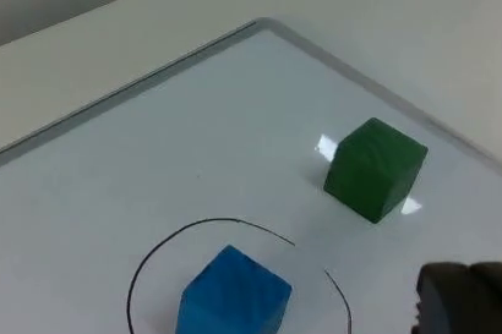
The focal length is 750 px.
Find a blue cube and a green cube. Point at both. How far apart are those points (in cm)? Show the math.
Blue cube: pixel (232, 311), depth ≈ 44.3 cm
Green cube: pixel (376, 165), depth ≈ 54.6 cm
Difference in the image plane ≈ 13.7 cm
Depth difference = 54.6 - 44.3 = 10.3 cm
Straight-line distance = √(difference in the image plane² + depth difference²) = √(13.7² + 10.3²) = 17.1 cm
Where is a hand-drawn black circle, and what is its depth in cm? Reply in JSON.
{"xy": [207, 220], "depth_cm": 55.9}
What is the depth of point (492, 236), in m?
0.572
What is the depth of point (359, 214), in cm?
57.6
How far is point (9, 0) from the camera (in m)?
0.730
